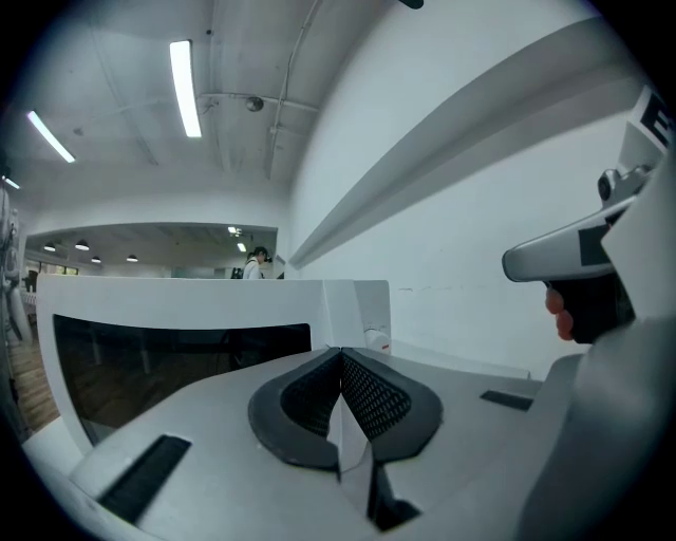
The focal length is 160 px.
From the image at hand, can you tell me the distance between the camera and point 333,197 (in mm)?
939

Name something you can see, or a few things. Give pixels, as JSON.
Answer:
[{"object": "dark window", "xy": [170, 364]}]

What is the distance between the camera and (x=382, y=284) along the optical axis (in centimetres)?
20.8

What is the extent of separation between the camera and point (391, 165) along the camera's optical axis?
1.860 feet

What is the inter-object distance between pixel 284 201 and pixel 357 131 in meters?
2.383

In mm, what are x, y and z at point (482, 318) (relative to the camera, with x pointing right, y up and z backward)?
(420, -144, -367)

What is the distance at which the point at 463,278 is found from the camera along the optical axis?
431 mm

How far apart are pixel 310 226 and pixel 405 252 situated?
3.190 feet

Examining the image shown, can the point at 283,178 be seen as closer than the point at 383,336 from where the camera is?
No

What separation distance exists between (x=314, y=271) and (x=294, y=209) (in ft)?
3.428

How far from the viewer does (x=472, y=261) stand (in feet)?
1.321

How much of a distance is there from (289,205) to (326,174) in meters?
1.786

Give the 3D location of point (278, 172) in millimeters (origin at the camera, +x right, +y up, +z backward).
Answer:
(-1078, 1719, -2467)

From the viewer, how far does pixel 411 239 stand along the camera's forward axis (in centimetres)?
62.0

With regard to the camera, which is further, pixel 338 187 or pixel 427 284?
pixel 338 187

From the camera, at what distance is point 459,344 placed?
1.375ft

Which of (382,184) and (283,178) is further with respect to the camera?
(283,178)

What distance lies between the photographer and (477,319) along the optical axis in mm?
378
